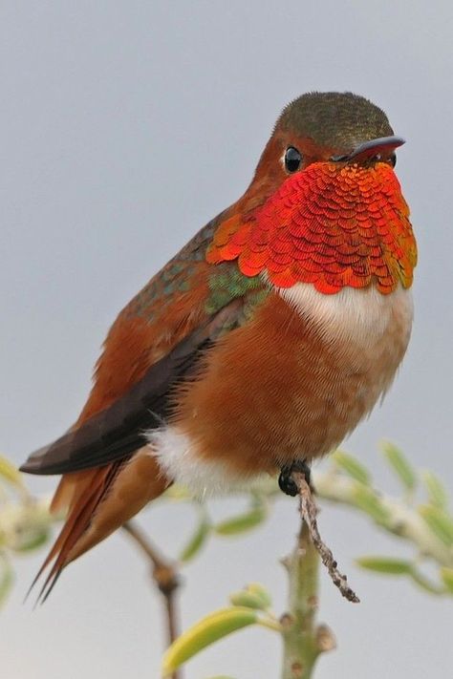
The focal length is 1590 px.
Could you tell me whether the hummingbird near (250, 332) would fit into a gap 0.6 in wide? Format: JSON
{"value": false}

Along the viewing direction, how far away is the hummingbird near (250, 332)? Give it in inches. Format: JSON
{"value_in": 8.2}

